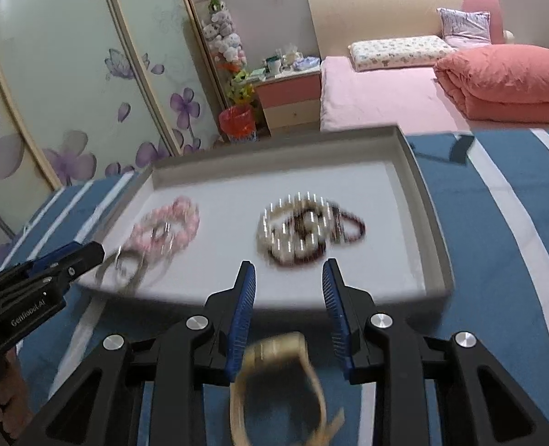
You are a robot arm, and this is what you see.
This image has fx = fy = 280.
Operator: Along the viewing direction, how far away is the point at (285,63)?
a) 69.5 inches b) 43.0 inches
Robot: a) 69.5 inches
Operator: Which one is farther, camera-wise: the gold watch at (285,399) or the grey tray at (431,216)?
a) the gold watch b) the grey tray
Robot: b) the grey tray
Operator: Okay, the point at (441,29) versus the point at (250,258): which one's closer to the camera?
a) the point at (250,258) b) the point at (441,29)
Robot: a) the point at (250,258)
Operator: How much distance separates the camera from the point at (154,113)?
a) 56.5 inches b) 83.5 inches
Robot: a) 56.5 inches
Operator: I want the one farther from the camera, the point at (508,247) or the point at (518,88).
a) the point at (518,88) b) the point at (508,247)
Robot: a) the point at (518,88)
Operator: Tell me how far into the scene the point at (319,210) sits, measured from the camera.
a) 35.7 inches b) 18.3 inches c) 9.4 inches
Robot: c) 9.4 inches
Operator: What is the Euclidean distance between the gold watch at (285,399) and the point at (154,113)?
a) 64.3 inches b) 125.5 inches
Robot: a) 64.3 inches
